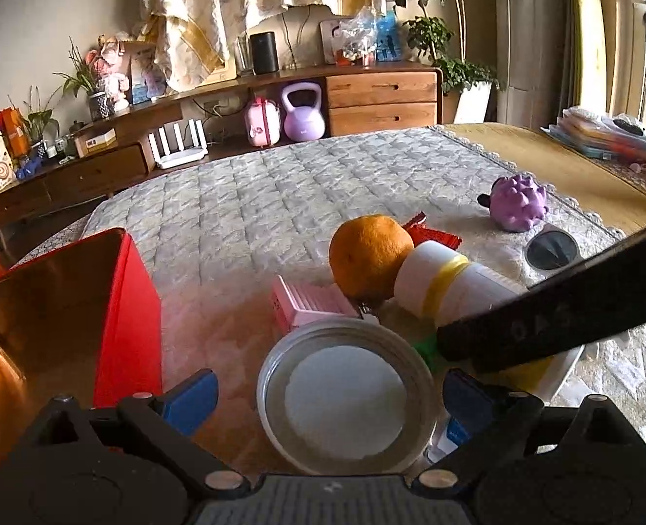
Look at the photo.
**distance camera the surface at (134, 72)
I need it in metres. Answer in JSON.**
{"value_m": 1.489}

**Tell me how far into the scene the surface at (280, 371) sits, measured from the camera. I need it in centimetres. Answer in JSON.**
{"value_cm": 15.1}

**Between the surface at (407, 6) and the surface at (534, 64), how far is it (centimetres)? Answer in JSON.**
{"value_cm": 66.8}

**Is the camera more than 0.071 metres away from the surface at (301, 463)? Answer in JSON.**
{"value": true}

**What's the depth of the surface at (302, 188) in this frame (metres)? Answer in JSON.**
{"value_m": 0.388}

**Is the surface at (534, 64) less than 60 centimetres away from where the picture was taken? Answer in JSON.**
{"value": false}

